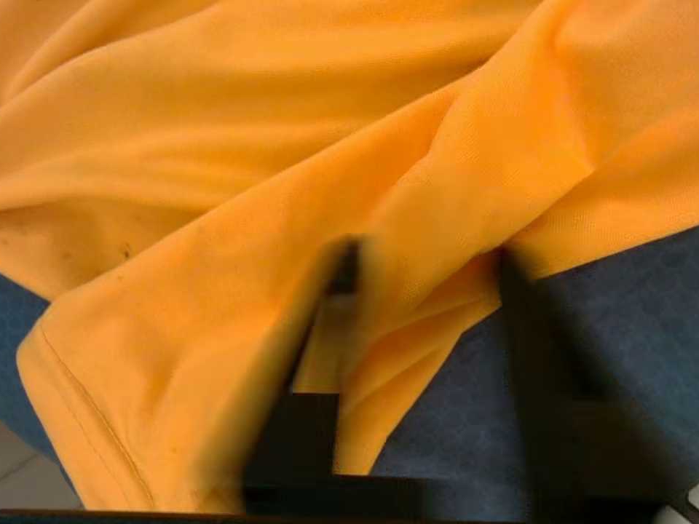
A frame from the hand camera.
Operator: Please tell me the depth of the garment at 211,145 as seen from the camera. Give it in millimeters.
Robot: approx. 146 mm
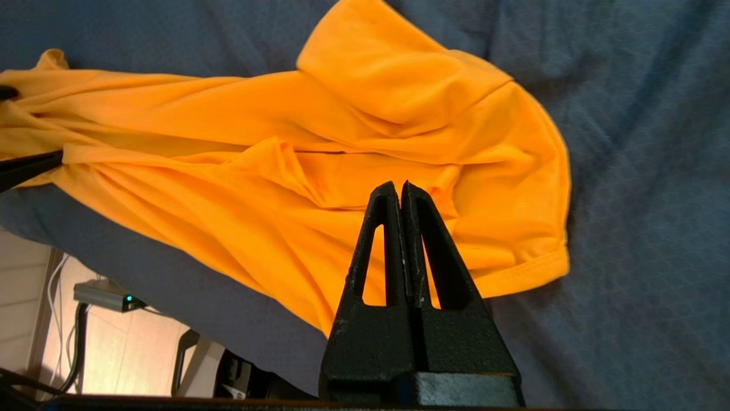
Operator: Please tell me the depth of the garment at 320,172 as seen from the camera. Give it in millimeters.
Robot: approx. 267 mm
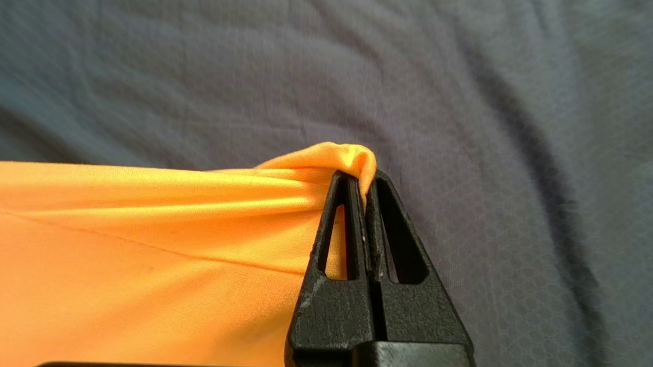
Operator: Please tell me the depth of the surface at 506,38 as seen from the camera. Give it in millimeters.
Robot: approx. 245 mm
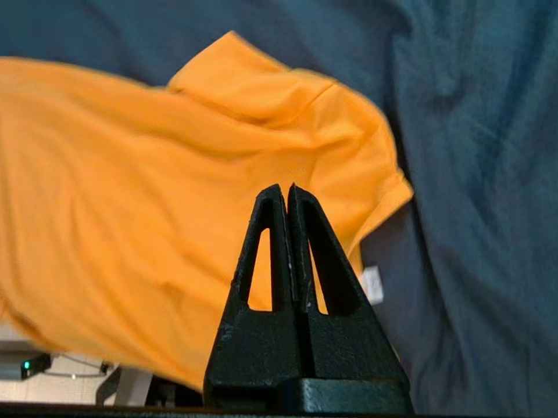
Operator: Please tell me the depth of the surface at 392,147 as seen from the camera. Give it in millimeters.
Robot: approx. 301 mm
